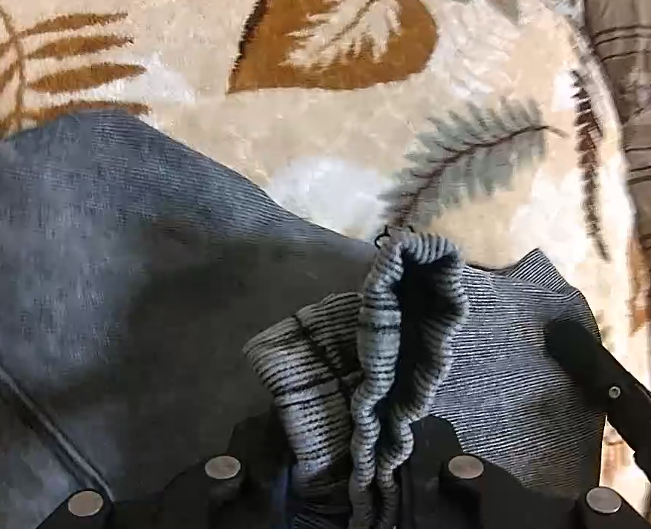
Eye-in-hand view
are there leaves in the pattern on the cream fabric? yes, brown and grey ones
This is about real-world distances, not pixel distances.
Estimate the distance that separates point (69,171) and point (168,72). 0.082 meters
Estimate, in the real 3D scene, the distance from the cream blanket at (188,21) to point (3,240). 0.139 meters
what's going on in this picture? black gripper fingers are at a bunched-up piece of dark grey striped fabric, which lies on a cream blanket with a leaf pattern.
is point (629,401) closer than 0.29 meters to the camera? yes
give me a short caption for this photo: a gripper handling grey striped fabric on a leaf-print blanket.
